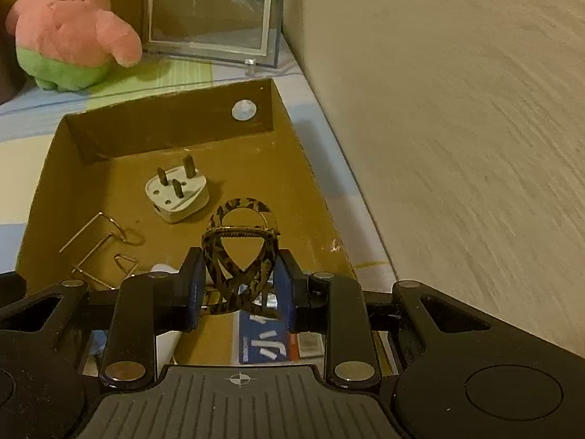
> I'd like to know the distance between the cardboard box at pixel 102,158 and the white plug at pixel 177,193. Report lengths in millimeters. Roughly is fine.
About 122 mm.
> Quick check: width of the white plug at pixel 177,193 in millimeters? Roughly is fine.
My estimate is 50 mm.
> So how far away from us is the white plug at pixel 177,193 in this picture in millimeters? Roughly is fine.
Roughly 323 mm from the viewpoint.
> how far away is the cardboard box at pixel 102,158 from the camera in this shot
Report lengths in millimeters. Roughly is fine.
396 mm, roughly.
